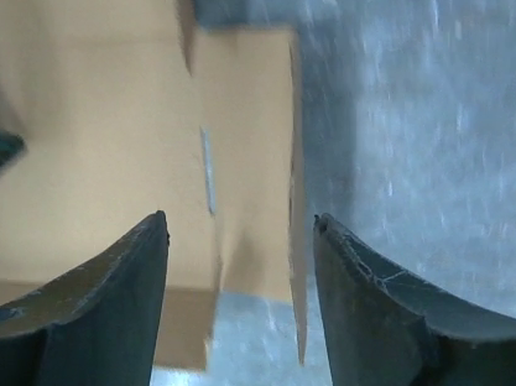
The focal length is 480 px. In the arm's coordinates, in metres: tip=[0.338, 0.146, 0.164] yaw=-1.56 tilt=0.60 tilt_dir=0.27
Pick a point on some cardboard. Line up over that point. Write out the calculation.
Cardboard: at (20, 0)
Going straight down, the gripper lands at: (284, 121)
Error right in the picture ≈ -0.166 m
Error up in the picture ≈ 0.071 m
Picture right, in the arm's axes = (cos(yaw), sin(yaw)) = (cos(-1.56), sin(-1.56)) = (0.011, -1.000)
Picture up, in the arm's axes = (-sin(yaw), cos(yaw)) = (1.000, 0.011)
Move = error right * picture right + error up * picture up = -0.166 * (0.011, -1.000) + 0.071 * (1.000, 0.011) = (0.069, 0.167) m
Goal = tip + move = (0.338, 0.146) + (0.069, 0.167) = (0.407, 0.313) m
Length of the move = sqrt(0.069^2 + 0.167^2) = 0.181 m
Lined up before moving (within 0.02 m)? 0.181 >= 0.02, so no
